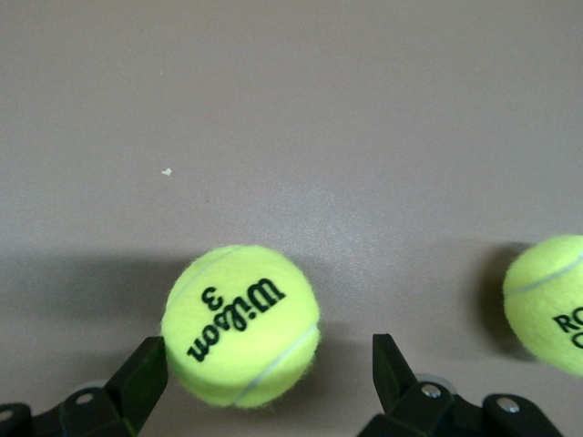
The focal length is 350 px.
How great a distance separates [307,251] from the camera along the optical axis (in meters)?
0.193

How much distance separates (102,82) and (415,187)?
0.186 meters

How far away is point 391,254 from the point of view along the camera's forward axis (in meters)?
0.199

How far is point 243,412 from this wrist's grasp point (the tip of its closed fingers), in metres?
0.045

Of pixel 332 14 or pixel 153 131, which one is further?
pixel 332 14

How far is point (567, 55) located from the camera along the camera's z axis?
0.231 metres

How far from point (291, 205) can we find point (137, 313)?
9.8 cm

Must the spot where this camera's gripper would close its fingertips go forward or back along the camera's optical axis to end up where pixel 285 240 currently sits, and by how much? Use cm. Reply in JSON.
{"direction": "forward", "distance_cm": 2.9}

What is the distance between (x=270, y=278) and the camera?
0.154 metres

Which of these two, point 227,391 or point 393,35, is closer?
point 227,391

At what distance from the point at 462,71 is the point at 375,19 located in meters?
0.063

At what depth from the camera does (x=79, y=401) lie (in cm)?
10.4

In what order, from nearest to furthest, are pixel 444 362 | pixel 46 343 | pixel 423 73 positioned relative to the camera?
pixel 46 343, pixel 444 362, pixel 423 73

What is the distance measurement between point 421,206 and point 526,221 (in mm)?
68

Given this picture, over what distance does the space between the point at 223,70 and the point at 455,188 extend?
0.499 ft

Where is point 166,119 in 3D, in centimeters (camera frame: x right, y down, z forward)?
(-7.0, -5.5, 19.3)

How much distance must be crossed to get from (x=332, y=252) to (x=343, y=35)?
132mm

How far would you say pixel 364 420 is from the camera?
18.5cm

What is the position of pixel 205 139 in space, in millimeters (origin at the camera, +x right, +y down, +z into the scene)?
(-49, -44, 194)

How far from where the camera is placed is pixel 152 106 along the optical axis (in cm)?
19.3

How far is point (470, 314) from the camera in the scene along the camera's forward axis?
0.657 ft

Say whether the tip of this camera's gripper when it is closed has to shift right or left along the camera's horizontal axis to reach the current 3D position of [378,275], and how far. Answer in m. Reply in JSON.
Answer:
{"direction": "right", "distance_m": 0.058}

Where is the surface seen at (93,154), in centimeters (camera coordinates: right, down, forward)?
(-10.6, -3.5, 18.6)

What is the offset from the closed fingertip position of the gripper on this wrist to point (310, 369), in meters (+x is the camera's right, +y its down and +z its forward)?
(0.020, 0.020, 0.023)

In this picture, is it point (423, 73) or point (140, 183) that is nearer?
point (140, 183)

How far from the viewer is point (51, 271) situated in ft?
0.577

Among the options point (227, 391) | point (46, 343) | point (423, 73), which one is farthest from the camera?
point (423, 73)
